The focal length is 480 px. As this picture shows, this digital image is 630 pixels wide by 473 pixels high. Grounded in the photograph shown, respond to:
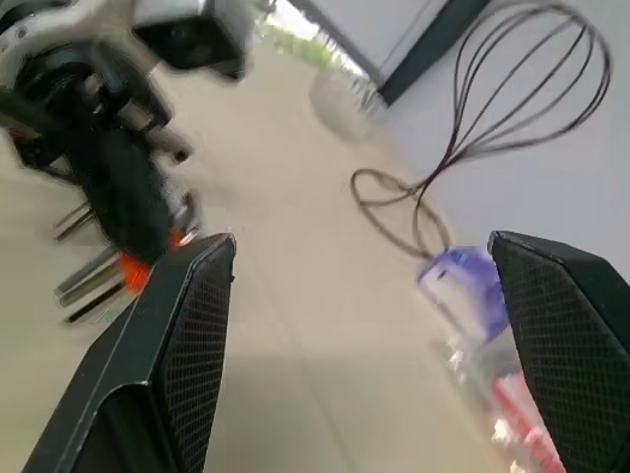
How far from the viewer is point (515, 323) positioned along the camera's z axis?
95mm

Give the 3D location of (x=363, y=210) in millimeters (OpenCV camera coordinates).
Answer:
(59, -32, 586)

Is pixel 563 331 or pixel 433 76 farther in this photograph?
pixel 433 76

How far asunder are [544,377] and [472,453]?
1.070ft

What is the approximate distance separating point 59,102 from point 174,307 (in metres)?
0.17

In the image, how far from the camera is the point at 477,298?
0.50 metres

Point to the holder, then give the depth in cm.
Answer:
[136,269], 20.7 cm

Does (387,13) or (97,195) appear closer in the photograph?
(97,195)

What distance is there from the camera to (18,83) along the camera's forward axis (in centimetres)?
20.4

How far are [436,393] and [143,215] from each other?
11.74 inches

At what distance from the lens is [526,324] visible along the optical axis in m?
0.09

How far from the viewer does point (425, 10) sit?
0.89 metres

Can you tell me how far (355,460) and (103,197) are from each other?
0.739ft

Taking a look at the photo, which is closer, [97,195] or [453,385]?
[97,195]

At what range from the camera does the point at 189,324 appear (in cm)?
7.1

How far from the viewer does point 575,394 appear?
0.07 meters

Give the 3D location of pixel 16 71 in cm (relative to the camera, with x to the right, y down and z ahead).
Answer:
(-13.6, -7.5, 20.5)

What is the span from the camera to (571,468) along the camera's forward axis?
7.6 cm
